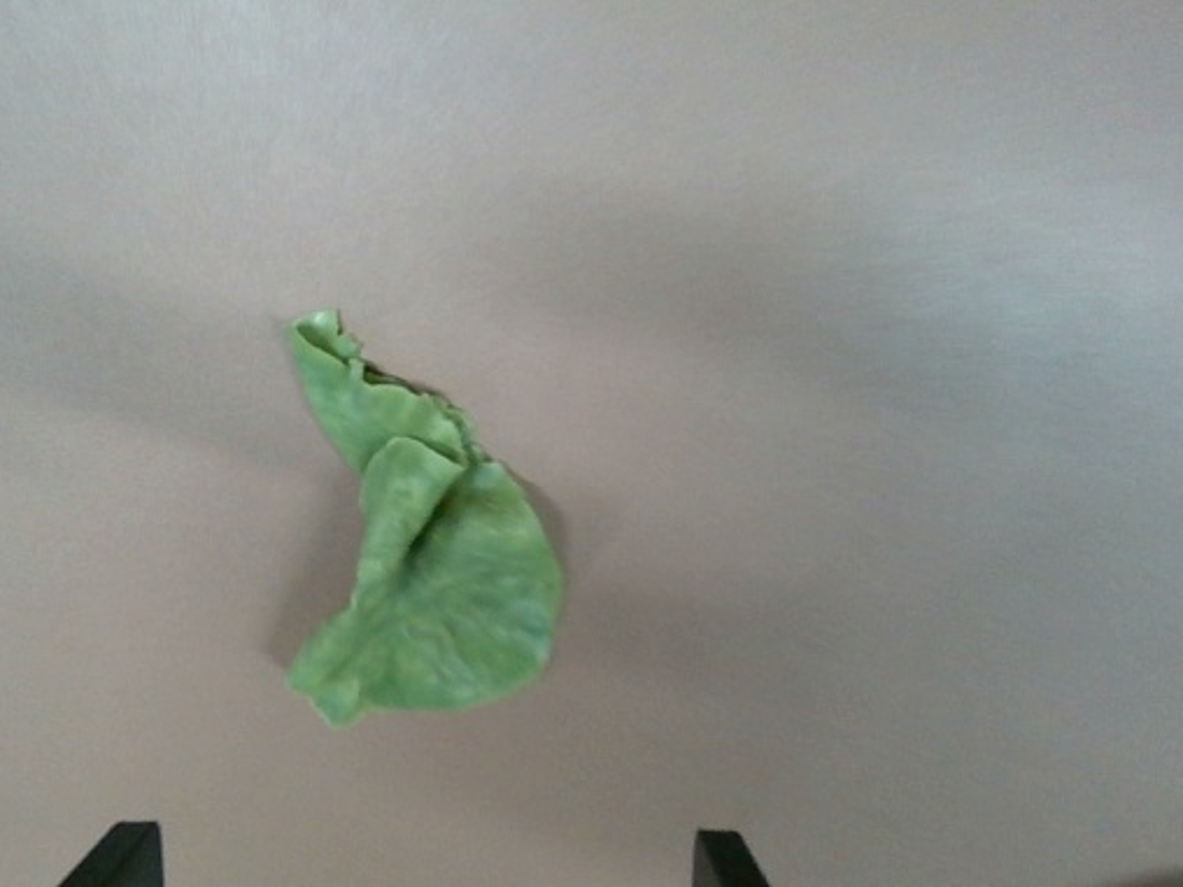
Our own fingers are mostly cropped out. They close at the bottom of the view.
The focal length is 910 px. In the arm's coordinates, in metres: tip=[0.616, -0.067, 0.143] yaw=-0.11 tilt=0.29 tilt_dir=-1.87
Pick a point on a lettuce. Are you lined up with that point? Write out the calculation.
Lettuce: pixel (422, 550)
Where the gripper would land: (478, 566)
Offset right in the picture ≈ -0.018 m
Offset up in the picture ≈ 0.005 m
Picture right, in the arm's axes = (cos(yaw), sin(yaw)) = (cos(-0.11), sin(-0.11)) = (0.994, -0.110)
Picture up, in the arm's axes = (-sin(yaw), cos(yaw)) = (0.110, 0.994)
Move = offset right * picture right + offset up * picture up = -0.018 * (0.994, -0.110) + 0.005 * (0.110, 0.994) = (-0.017, 0.007) m
New position = tip + move = (0.616, -0.067) + (-0.017, 0.007) = (0.599, -0.060) m
Distance to move = sqrt((-0.017)^2 + 0.007^2) = 0.018 m
Lined up (within 0.02 m)? 0.018 < 0.02, so yes
